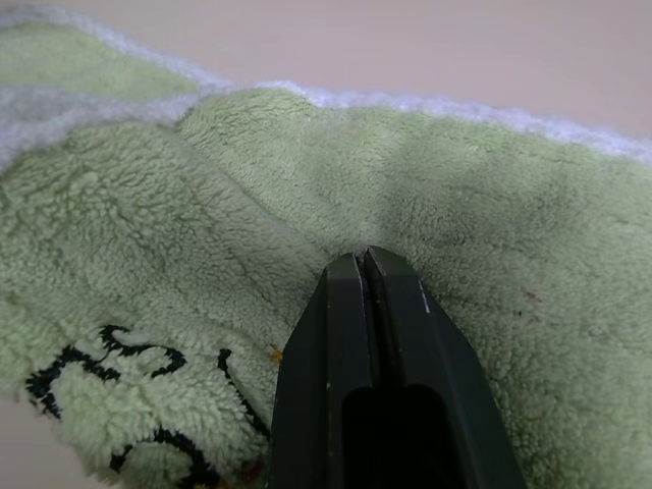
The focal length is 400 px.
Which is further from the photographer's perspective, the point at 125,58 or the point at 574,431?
the point at 125,58

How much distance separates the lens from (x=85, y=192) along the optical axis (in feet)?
0.271

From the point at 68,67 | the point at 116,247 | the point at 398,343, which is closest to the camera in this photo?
the point at 398,343

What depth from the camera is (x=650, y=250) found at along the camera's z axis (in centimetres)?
7.8

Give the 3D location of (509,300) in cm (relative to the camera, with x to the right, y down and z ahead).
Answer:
(3.8, 1.1, 8.0)

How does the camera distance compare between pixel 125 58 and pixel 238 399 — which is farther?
pixel 125 58

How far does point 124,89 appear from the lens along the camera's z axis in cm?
11.1

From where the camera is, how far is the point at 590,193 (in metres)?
0.084

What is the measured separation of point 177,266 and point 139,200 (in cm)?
1.7

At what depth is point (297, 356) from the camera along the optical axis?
0.214ft

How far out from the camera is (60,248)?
0.083m

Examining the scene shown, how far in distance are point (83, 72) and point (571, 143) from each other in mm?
132

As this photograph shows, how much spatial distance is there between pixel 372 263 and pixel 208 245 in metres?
0.038

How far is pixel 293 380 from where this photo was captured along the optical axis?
62 mm

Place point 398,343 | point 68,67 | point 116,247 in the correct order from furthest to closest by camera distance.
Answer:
point 68,67 → point 116,247 → point 398,343

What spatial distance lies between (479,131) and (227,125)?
63mm

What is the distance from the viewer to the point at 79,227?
0.083 metres

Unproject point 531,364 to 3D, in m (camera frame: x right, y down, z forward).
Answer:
(0.038, 0.022, 0.072)

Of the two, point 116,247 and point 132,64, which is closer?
point 116,247

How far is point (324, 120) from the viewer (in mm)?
107

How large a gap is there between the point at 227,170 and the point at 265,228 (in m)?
0.018

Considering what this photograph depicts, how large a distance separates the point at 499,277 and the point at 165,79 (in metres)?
0.105

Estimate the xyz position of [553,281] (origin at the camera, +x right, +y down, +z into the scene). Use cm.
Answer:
(4.7, 0.8, 8.0)
